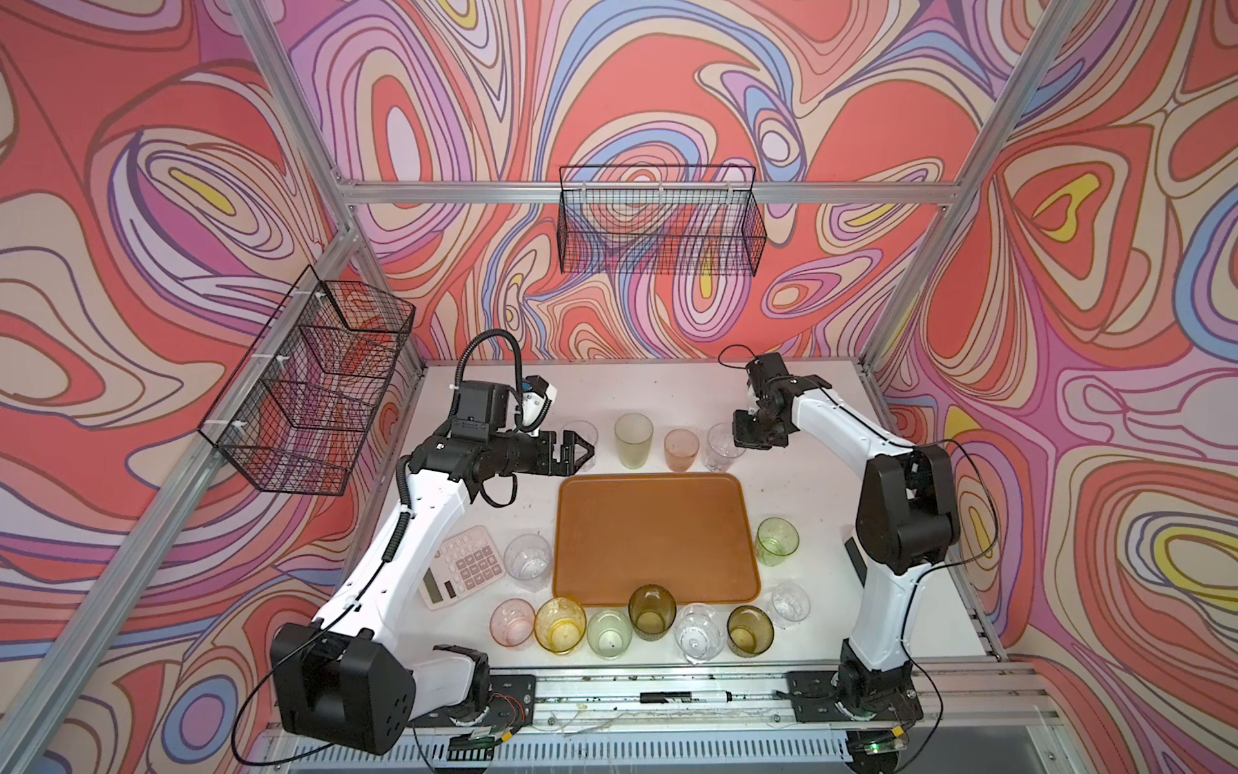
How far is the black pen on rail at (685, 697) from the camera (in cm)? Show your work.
Edges: (638, 698), (732, 696)
Real size ~ 14.9 cm
Size in the image = sqrt((732 - 638)**2 + (698 - 696)**2) = 94 px
Focal length ~ 470 px
Distance from the camera = focal length * real size / size in the image = 470 * 14.9 / 94 = 74.5 cm
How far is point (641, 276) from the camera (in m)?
1.09
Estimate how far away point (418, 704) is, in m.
0.52
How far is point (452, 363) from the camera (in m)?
1.27
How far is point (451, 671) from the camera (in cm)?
59.9
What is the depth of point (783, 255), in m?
1.03
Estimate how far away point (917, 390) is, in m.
1.09
